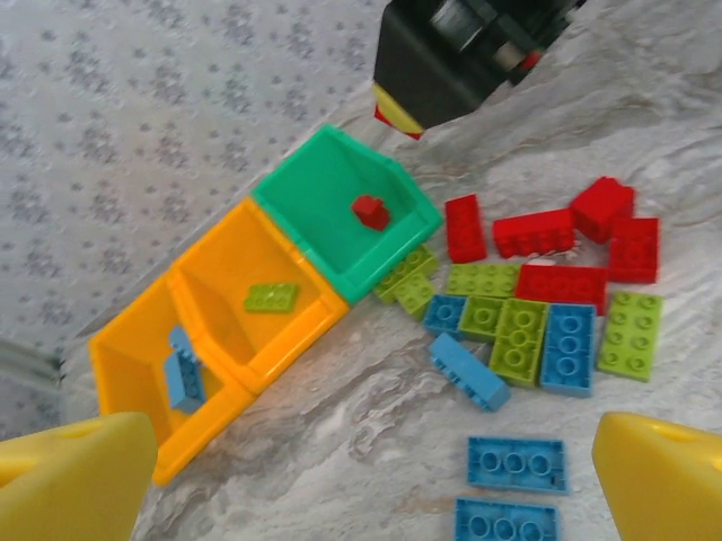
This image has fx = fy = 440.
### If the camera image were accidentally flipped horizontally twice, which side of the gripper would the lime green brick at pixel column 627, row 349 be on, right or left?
right

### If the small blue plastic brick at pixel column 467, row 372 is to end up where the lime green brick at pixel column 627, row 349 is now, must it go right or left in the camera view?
right

